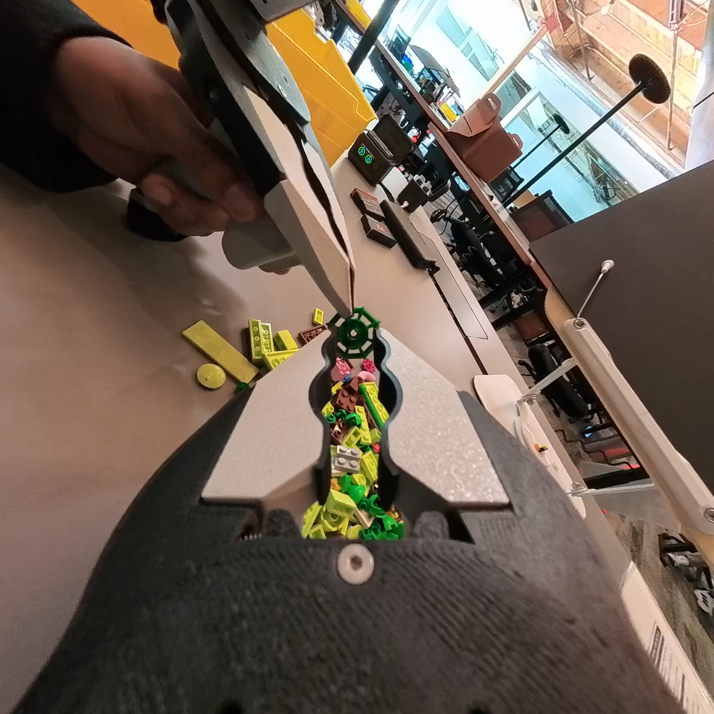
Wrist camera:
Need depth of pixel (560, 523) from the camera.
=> 6.0 cm
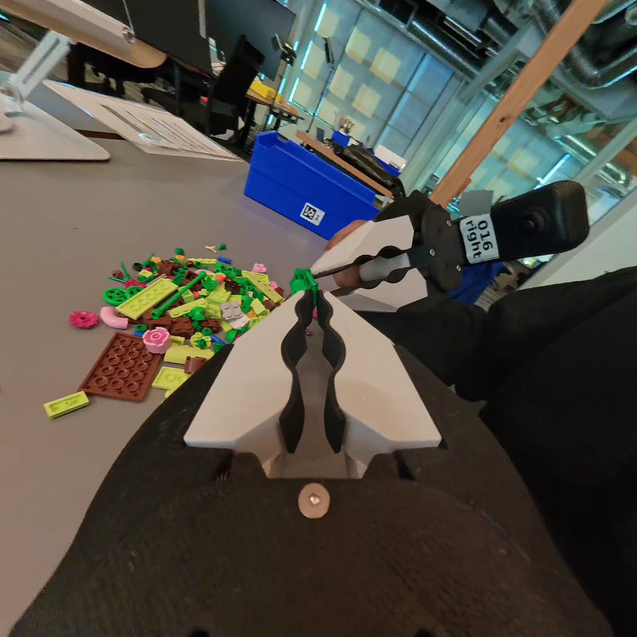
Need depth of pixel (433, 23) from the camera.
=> 454.8 cm
